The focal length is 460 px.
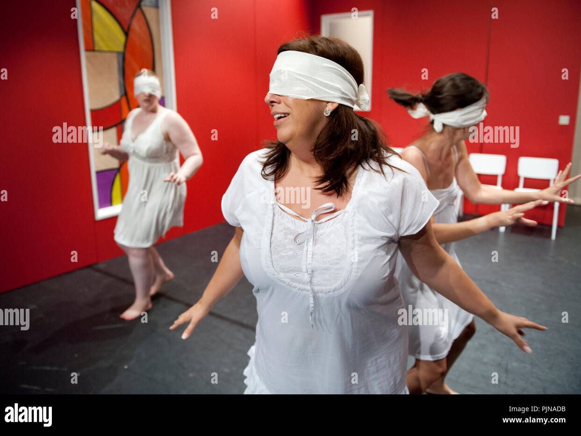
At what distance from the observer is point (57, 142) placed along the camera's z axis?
394cm

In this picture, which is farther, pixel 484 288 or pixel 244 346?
pixel 484 288

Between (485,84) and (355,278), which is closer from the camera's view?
(355,278)

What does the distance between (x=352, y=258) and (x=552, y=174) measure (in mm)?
5377

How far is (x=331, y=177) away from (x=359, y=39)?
26.8 ft

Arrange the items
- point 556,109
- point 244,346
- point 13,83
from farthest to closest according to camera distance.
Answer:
point 556,109 > point 13,83 > point 244,346

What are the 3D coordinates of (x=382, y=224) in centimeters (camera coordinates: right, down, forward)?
(24, 2, 121)

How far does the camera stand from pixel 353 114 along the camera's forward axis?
133cm

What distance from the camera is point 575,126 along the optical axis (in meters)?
5.74

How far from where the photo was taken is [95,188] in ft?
14.1

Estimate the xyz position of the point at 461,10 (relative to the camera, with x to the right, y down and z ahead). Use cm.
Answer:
(224, -271, 603)

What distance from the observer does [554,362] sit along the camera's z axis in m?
2.78

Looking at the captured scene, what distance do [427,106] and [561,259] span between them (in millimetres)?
3403

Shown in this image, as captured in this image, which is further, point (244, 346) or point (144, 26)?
point (144, 26)

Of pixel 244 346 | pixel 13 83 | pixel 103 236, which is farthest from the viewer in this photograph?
pixel 103 236

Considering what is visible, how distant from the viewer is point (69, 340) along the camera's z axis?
3020mm

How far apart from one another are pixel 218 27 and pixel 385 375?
489 cm

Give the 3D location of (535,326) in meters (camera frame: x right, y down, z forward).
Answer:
(0.75, 0.34, 1.42)

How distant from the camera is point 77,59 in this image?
3.96 m

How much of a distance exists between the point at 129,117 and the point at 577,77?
5.13 meters

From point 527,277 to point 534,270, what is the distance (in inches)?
9.9

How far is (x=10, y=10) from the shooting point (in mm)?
3471

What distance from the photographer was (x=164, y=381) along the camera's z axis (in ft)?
8.48
